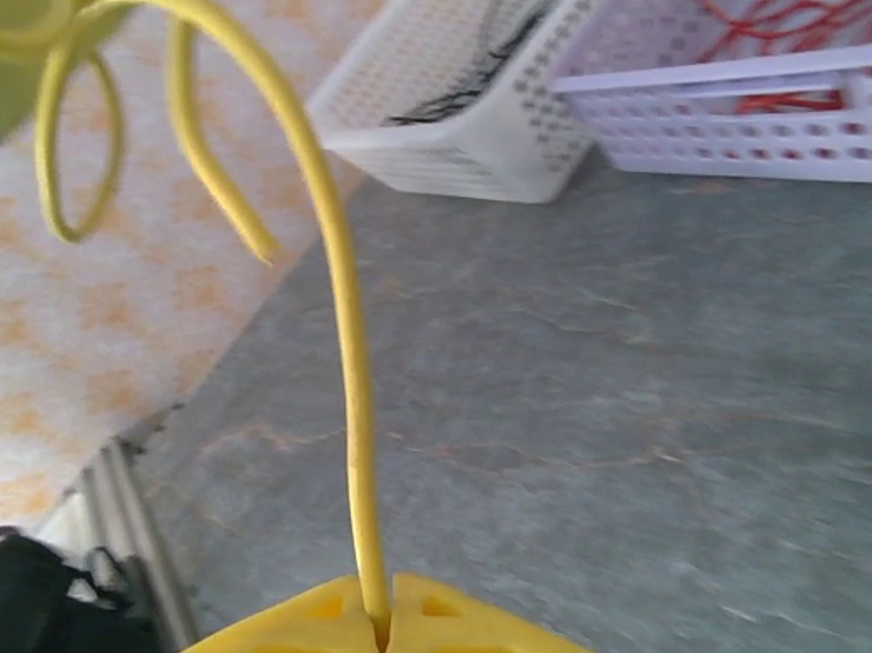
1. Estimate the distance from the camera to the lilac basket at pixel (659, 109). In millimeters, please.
329
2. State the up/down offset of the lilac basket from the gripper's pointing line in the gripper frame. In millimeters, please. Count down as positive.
-45
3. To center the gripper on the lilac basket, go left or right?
right
